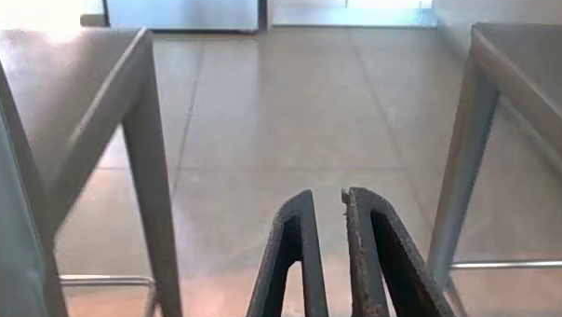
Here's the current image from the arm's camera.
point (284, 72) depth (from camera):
2.123 m
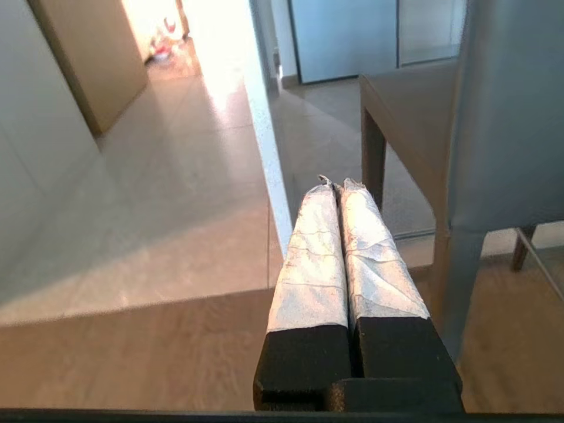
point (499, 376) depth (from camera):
0.775 m
